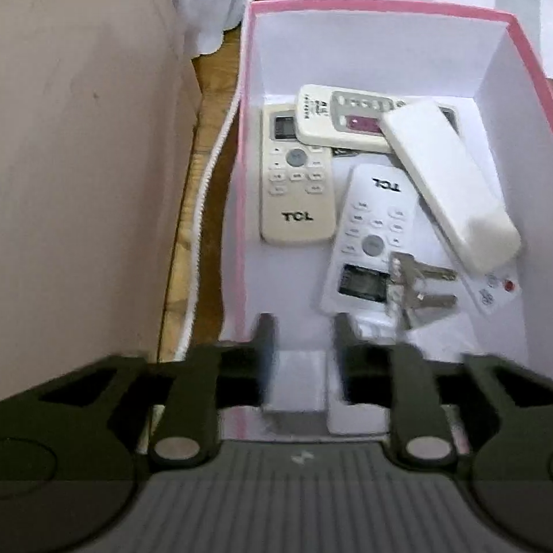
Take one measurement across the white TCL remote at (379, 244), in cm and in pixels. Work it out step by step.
Real span ≈ 5.3 cm
Edges: (336, 235), (406, 250)
Span in pixels = √((406 − 336)² + (250 − 235)²) = 72 px
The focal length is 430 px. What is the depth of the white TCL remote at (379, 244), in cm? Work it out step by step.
Depth = focal length × real span / span in pixels = 430 × 5.3 / 72 = 31.7 cm
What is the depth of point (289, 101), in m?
0.351
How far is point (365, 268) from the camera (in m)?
0.301
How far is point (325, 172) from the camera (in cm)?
32.8
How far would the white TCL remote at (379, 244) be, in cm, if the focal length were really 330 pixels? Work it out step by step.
Depth = focal length × real span / span in pixels = 330 × 5.3 / 72 = 24.3 cm
